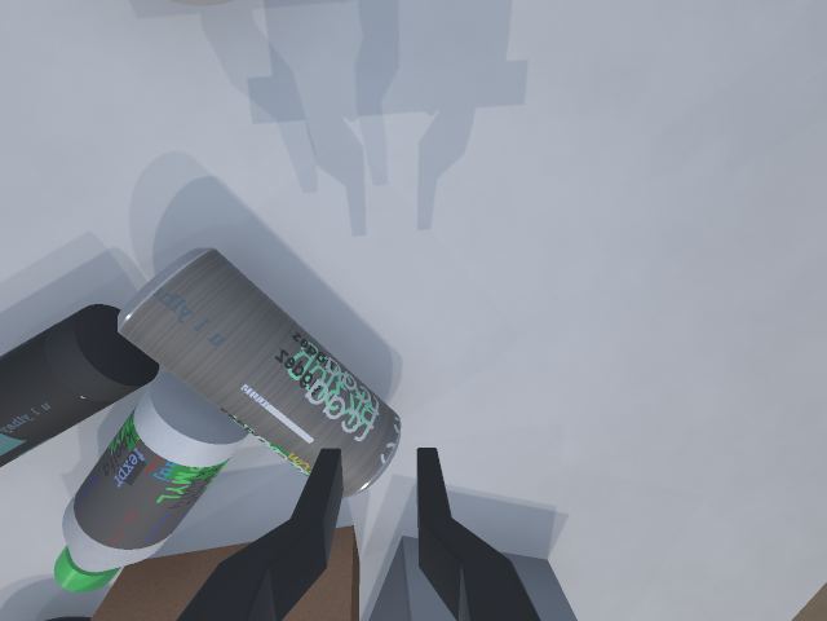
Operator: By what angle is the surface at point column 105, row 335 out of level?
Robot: 90°
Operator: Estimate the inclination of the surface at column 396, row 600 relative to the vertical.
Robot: 0°
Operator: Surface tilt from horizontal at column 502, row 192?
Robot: 0°
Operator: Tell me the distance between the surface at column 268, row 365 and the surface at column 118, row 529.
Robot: 4.3 inches
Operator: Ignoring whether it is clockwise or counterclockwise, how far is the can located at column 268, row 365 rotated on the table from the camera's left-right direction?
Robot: 48°
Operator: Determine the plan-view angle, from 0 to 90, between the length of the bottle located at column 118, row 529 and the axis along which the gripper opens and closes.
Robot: 51°
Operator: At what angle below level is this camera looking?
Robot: 72°
